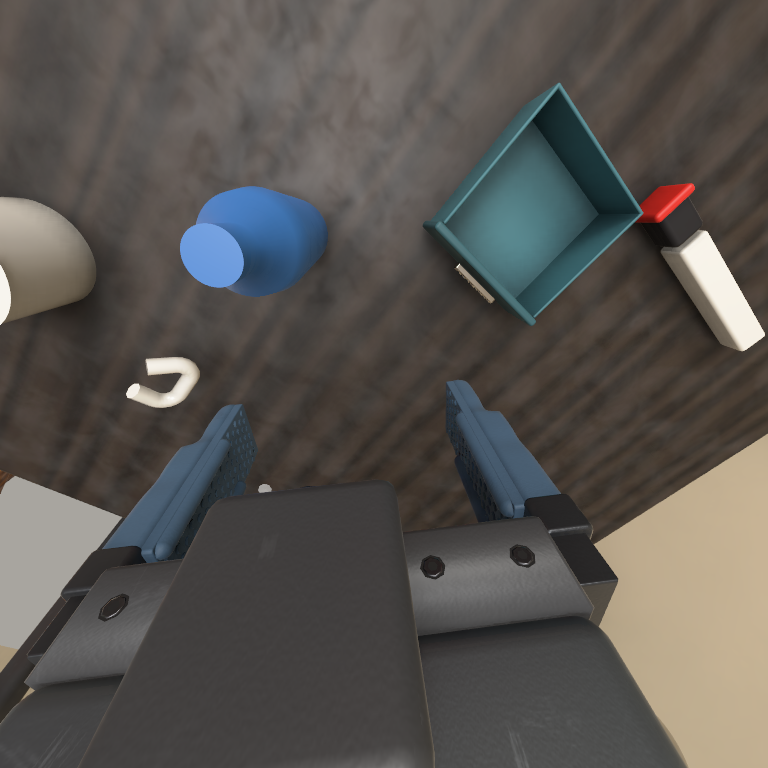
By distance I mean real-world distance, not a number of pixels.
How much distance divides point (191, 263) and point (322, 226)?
0.184m

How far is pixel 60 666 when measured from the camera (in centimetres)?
5.3

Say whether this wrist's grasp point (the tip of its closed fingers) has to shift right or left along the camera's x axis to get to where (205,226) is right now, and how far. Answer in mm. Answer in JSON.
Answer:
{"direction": "left", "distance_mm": 57}

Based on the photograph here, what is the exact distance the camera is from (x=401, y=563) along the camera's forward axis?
0.042m

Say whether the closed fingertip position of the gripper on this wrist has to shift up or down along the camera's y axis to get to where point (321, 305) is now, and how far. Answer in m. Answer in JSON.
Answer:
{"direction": "up", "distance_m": 0.107}

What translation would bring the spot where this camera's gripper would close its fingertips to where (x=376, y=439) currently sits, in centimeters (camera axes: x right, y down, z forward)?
(0.6, 6.5, 30.7)

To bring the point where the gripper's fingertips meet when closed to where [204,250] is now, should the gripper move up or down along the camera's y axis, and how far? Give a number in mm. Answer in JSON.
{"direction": "up", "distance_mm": 73}

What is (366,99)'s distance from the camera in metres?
0.288

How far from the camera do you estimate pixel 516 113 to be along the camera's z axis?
301 mm

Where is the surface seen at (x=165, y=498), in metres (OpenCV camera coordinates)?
(-0.066, 0.035, 0.097)

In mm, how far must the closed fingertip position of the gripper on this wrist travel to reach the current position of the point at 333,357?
253

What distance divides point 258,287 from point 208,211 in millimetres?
43

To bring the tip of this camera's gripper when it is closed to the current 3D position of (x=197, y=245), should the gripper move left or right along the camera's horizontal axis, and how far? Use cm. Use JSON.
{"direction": "left", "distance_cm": 6.3}

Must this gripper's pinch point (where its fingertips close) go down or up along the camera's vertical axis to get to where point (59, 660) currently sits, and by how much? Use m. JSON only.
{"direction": "down", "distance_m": 0.030}

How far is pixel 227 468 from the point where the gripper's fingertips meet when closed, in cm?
5.7

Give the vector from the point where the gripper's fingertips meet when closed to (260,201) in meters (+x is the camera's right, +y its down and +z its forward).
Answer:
(-0.049, -0.114, 0.014)

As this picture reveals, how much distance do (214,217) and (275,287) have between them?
0.147ft

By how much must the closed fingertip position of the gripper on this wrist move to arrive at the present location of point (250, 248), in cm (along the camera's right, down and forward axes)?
(-4.6, -8.0, -0.6)

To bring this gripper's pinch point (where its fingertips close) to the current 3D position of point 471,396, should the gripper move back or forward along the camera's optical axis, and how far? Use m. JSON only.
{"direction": "back", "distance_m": 0.021}

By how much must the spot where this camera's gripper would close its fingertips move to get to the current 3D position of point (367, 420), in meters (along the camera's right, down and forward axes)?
(-0.006, 0.035, 0.291)
